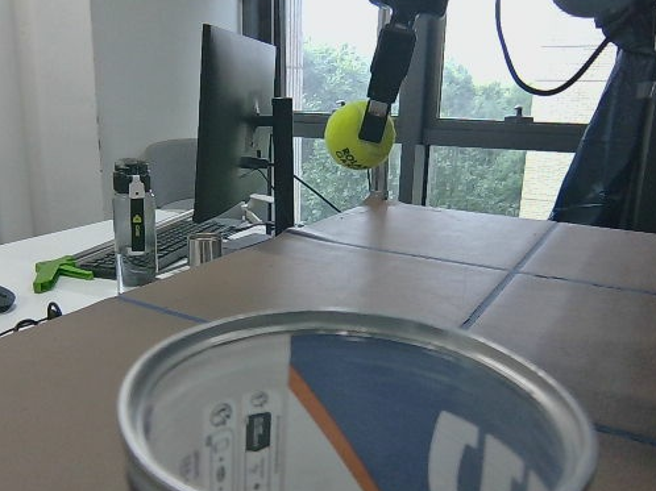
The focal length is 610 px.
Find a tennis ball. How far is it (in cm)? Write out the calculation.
Pixel: (353, 153)
Endpoints: (331, 117), (387, 157)
Size in pixels = sqrt((387 - 331)^2 + (157 - 117)^2) = 69 px
Actual size: about 6.2 cm
Depth = focal length * actual size / size in pixels = 610 * 6.2 / 69 = 54.8 cm
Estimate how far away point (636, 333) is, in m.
0.670
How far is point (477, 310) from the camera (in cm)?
73.8
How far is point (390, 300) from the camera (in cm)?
76.5
